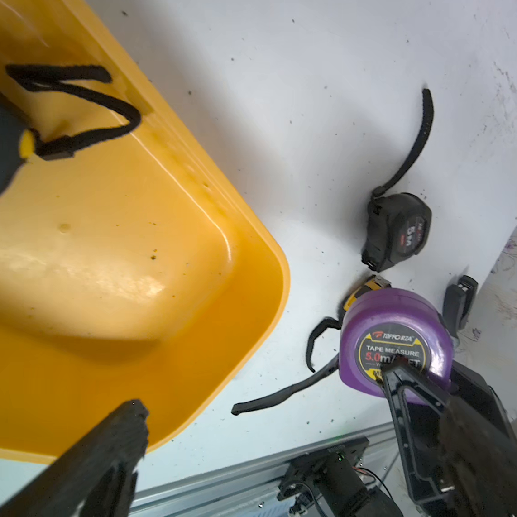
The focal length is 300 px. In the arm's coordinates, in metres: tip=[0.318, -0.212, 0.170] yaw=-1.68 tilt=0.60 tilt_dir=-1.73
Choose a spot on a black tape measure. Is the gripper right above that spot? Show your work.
Black tape measure: at (399, 214)
Going straight down, the gripper lands at: (165, 224)
Gap right in the picture ≈ 0.211 m
Gap up in the picture ≈ -0.033 m (measured in the arm's xy plane; from this camera angle, the point appears above the landing spot)
Picture right, in the arm's axes = (cos(yaw), sin(yaw)) = (cos(-1.68), sin(-1.68)) = (-0.109, -0.994)
Picture up, in the arm's axes = (-sin(yaw), cos(yaw)) = (0.994, -0.109)
Move = gap right · picture right + gap up · picture up = 0.211 · (-0.109, -0.994) + (-0.033) · (0.994, -0.109) = (-0.056, -0.206) m
New position = tip + move = (0.318, -0.212) + (-0.056, -0.206) = (0.262, -0.418) m
Distance to move = √((-0.056)² + (-0.206)²) = 0.213 m
Lined up (within 0.02 m)? 0.213 ≥ 0.02, so no
